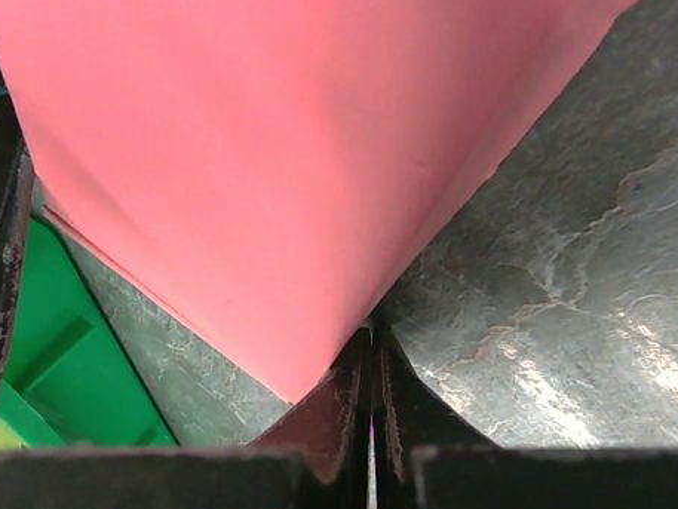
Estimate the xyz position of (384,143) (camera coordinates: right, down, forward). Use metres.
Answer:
(0.007, -0.016, 0.086)

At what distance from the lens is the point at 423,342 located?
5.48 inches

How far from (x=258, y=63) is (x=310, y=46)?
0.035ft

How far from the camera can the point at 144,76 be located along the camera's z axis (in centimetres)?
10.7

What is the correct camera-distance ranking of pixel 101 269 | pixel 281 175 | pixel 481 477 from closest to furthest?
pixel 481 477
pixel 281 175
pixel 101 269

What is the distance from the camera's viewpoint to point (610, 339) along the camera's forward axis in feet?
0.335

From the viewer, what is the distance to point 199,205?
4.71 inches

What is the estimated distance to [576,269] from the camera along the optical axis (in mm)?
96

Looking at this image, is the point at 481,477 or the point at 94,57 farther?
the point at 94,57

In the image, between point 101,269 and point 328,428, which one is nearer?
point 328,428

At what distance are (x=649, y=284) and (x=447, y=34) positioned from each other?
51 mm

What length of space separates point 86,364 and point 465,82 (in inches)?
10.06

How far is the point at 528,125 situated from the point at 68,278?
0.728 ft

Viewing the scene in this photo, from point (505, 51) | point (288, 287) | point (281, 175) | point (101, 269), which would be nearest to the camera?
point (505, 51)

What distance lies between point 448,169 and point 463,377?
6.9 cm

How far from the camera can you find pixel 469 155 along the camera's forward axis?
0.085 m

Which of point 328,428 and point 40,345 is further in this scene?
point 40,345

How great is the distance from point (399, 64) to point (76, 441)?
0.281 meters

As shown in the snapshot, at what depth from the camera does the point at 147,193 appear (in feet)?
0.416

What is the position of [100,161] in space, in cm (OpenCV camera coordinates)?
(-5.1, -2.0, 12.8)

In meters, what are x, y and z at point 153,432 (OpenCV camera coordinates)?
(-0.115, 0.111, 0.367)

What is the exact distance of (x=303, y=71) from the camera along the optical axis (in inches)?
3.37

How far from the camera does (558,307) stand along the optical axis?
105mm
